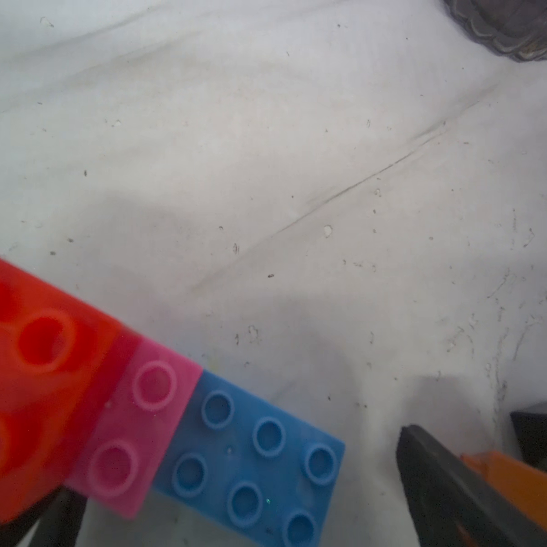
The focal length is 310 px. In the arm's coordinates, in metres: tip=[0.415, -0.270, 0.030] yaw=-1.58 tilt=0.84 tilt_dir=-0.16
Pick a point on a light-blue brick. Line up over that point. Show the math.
Light-blue brick: at (257, 455)
Spot straight below the gripper: (251, 443)
Error right in the image ≈ -0.001 m
Error up in the image ≈ -0.001 m
Image right, in the arm's axes = (cos(yaw), sin(yaw)) = (cos(-1.58), sin(-1.58)) = (-0.009, -1.000)
Image up, in the arm's axes = (-sin(yaw), cos(yaw)) = (1.000, -0.009)
Move = error right × image right + error up × image up = -0.001 × (-0.009, -1.000) + (-0.001) × (1.000, -0.009) = (-0.001, 0.001) m
Goal = tip + move = (0.415, -0.270) + (-0.001, 0.001) = (0.414, -0.269) m
Length of the move = √((-0.001)² + 0.001²) = 0.001 m
Lined up before the move (within 0.02 m)? 0.001 < 0.02, so yes
